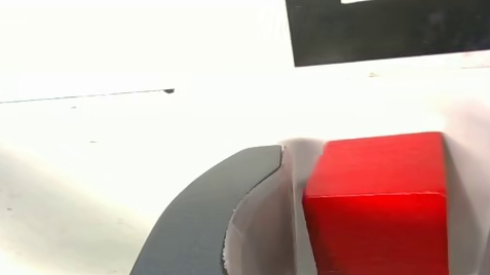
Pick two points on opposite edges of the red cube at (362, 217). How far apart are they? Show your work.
Real span ≈ 3.9 cm
Endpoints: (305, 218), (448, 216)
Apparent span = √((448 - 305)² + (218 - 216)²) = 143 px
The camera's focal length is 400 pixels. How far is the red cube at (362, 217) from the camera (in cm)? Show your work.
Depth = focal length · real span / apparent span = 400 · 3.9 / 143 = 10.9 cm
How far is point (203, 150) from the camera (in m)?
0.166
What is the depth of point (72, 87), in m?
0.169
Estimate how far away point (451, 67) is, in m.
0.124
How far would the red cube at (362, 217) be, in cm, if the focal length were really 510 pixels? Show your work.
Depth = focal length · real span / apparent span = 510 · 3.9 / 143 = 13.9 cm
